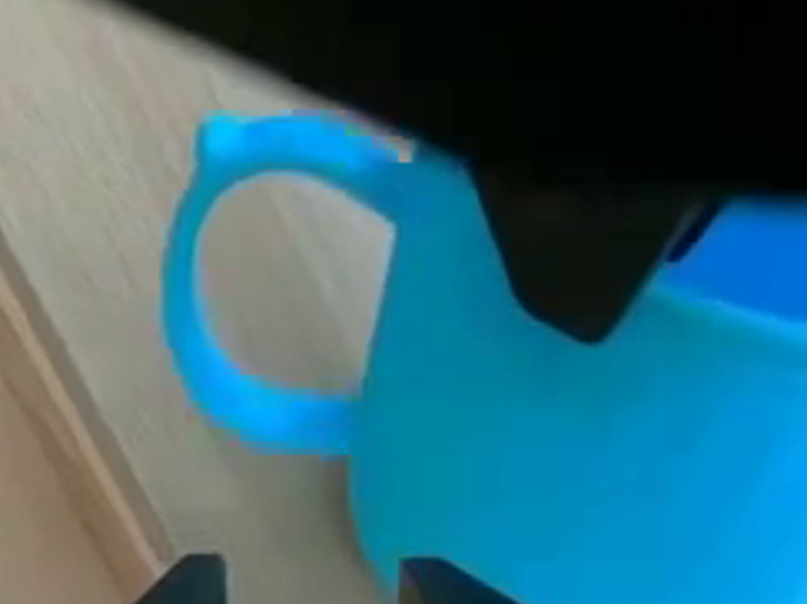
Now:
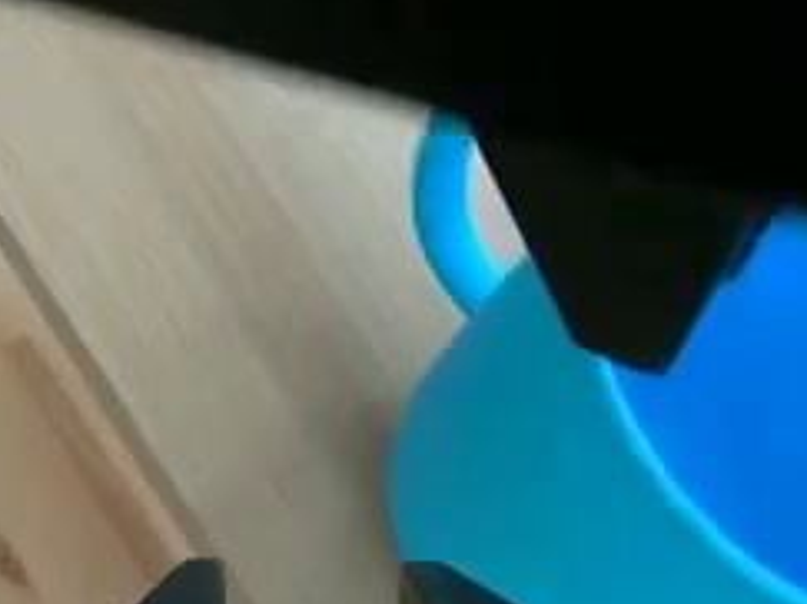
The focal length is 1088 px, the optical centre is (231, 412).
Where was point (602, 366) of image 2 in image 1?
moved
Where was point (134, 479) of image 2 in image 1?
[84, 436]
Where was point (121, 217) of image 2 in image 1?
[85, 156]
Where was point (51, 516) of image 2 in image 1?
out of view
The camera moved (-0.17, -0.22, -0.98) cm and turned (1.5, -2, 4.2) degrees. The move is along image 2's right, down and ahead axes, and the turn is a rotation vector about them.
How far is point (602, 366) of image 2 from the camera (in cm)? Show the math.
Match in image 1: it moved, so can't triangulate
Depth ≈ 13.8 cm
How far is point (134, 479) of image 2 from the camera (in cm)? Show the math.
Match in image 1: (84, 436)
Lens distortion: small
Corrected for the turn = (84, 436) rotated by (-1.5, 2, -4.2) degrees = (126, 474)
Parallax in x = 126 − 134 = -8 px, too small to triangulate
Depth ≈ 36.9 cm
